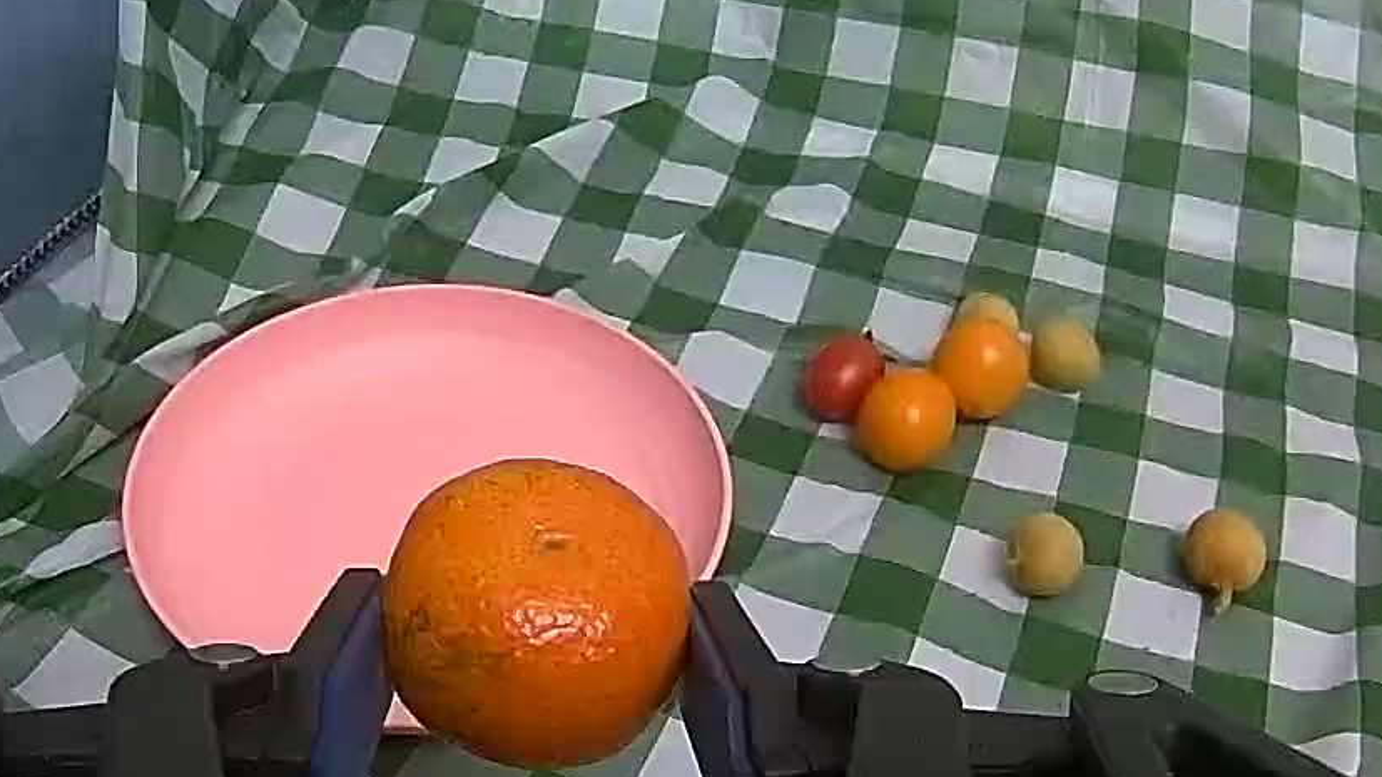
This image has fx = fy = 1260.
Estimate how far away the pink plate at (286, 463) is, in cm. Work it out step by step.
True size ≈ 20.0 cm
Edge pixels: (122, 505), (703, 404)
Size in the image = sqrt((703 - 122)^2 + (505 - 404)^2) = 590 px
Depth = focal length * true size / size in the image = 1260 * 20.0 / 590 = 42.7 cm
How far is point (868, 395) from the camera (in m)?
0.445
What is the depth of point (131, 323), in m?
0.463
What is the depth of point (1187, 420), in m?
0.447
